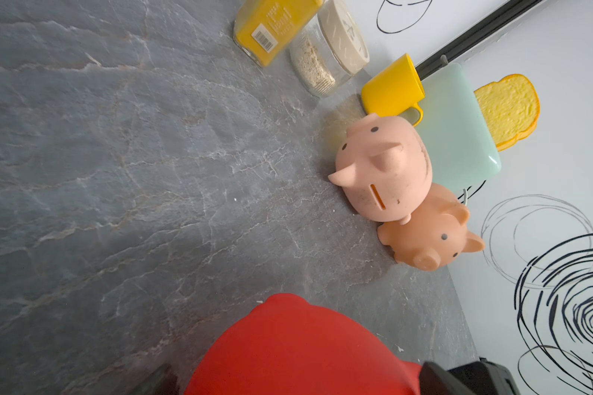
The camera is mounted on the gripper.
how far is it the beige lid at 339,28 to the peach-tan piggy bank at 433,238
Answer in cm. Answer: ~25.1 cm
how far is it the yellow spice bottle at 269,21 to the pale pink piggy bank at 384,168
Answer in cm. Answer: ~16.6 cm
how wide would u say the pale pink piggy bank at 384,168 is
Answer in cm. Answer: Something like 10.5 cm.
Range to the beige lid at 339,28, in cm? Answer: I'd say 27.4 cm.
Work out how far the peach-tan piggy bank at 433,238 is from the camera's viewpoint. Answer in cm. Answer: It's roughly 30.8 cm from the lens.
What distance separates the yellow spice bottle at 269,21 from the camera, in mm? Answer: 225 mm from the camera.
